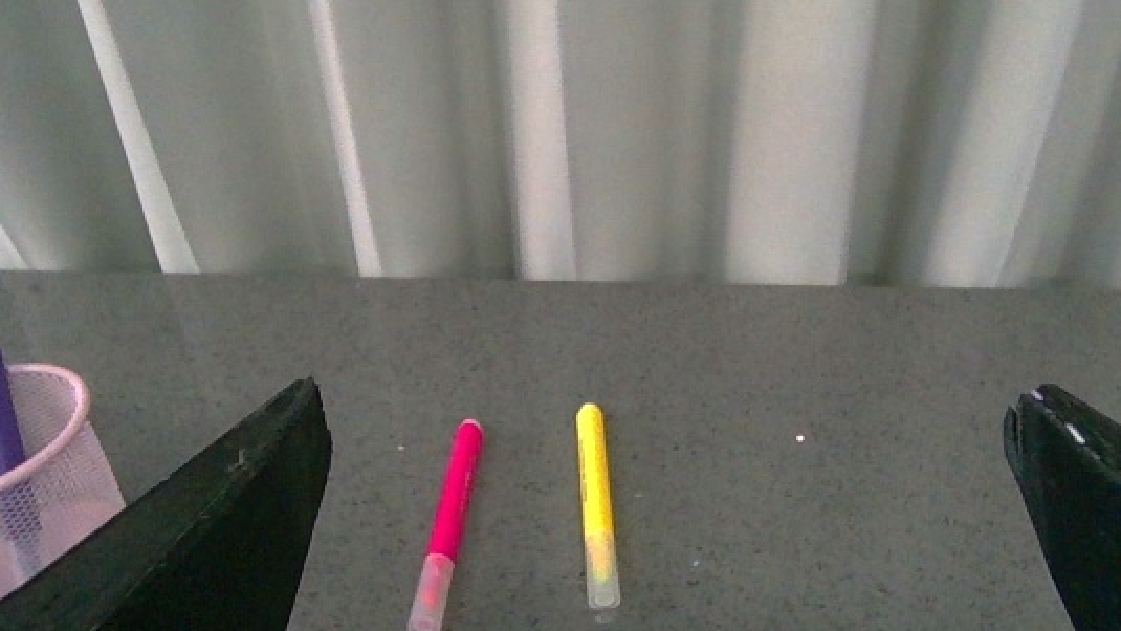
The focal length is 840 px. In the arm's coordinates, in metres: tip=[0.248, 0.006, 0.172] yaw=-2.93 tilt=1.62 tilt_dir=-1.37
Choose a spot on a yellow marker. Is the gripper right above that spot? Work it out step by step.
Yellow marker: at (594, 468)
Where the gripper would land: below the picture
Gap right in the picture ≈ -0.011 m
Gap up in the picture ≈ 0.274 m
Picture right, in the arm's axes = (cos(yaw), sin(yaw)) = (cos(-2.93), sin(-2.93)) = (-0.978, -0.210)
Picture up, in the arm's axes = (-sin(yaw), cos(yaw)) = (0.210, -0.978)
Move = gap right × picture right + gap up × picture up = -0.011 × (-0.978, -0.210) + 0.274 × (0.210, -0.978) = (0.068, -0.266) m
Goal = tip + move = (0.248, 0.006) + (0.068, -0.266) = (0.316, -0.260) m
Distance to move = √(0.068² + (-0.266)²) = 0.275 m
Lined up (within 0.02 m)? 0.275 ≥ 0.02, so no
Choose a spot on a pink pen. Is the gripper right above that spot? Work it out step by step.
Pink pen: at (449, 525)
Where the gripper would land: below the picture
Gap right in the picture ≈ -0.087 m
Gap up in the picture ≈ 0.234 m
Picture right, in the arm's axes = (cos(yaw), sin(yaw)) = (cos(-2.93), sin(-2.93)) = (-0.978, -0.210)
Picture up, in the arm's axes = (-sin(yaw), cos(yaw)) = (0.210, -0.978)
Move = gap right × picture right + gap up × picture up = -0.087 × (-0.978, -0.210) + 0.234 × (0.210, -0.978) = (0.134, -0.211) m
Goal = tip + move = (0.248, 0.006) + (0.134, -0.211) = (0.382, -0.205) m
Distance to move = √(0.134² + (-0.211)²) = 0.250 m
Lined up (within 0.02 m)? 0.250 ≥ 0.02, so no
